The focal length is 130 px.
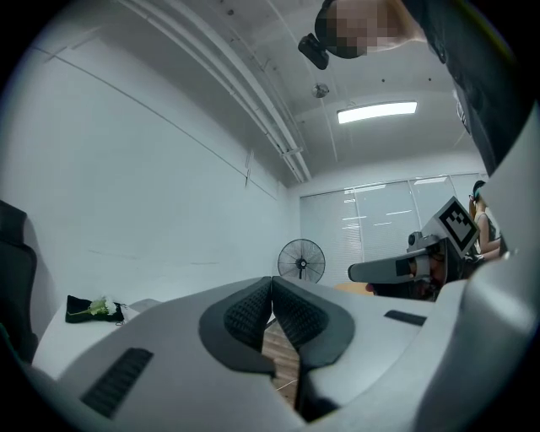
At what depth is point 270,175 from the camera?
88.59 inches

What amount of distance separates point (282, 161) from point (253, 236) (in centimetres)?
199.1

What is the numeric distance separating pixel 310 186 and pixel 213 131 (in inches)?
80.71

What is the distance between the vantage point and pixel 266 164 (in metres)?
2.159

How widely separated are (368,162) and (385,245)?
1.628 m

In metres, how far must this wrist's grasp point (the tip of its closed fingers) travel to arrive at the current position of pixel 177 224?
1.017

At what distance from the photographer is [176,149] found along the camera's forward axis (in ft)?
2.773

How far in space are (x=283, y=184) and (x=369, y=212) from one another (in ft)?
5.778

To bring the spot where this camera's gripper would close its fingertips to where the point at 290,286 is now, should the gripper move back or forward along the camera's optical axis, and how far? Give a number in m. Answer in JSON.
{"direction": "back", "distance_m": 0.019}

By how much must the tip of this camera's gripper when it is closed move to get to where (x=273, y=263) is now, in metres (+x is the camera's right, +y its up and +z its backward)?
(0.043, -0.747, -1.883)

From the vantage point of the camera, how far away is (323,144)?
2.676m

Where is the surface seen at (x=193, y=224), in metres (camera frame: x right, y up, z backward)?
(-0.636, -0.078, -0.958)

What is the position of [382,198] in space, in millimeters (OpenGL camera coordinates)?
(1990, 284, -1829)

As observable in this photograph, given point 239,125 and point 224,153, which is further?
point 239,125

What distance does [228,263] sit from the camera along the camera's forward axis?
47.92 inches

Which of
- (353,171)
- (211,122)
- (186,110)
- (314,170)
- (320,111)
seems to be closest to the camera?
(186,110)

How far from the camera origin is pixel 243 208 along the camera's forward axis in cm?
152.6

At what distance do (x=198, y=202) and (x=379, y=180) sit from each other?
112.35 inches

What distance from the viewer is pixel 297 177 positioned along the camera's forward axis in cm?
254.2

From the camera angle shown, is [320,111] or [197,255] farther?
[320,111]

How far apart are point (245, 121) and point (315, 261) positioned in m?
2.532

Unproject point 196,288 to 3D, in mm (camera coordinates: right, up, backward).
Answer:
(-615, -616, -877)

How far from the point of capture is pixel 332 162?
2.473 metres

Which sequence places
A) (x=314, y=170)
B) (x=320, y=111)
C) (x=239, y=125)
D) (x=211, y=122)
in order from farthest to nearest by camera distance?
1. (x=314, y=170)
2. (x=320, y=111)
3. (x=239, y=125)
4. (x=211, y=122)

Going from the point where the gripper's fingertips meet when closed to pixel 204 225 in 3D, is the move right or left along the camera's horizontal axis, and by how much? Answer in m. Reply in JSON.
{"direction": "left", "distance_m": 0.589}

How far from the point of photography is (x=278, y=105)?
171.5cm
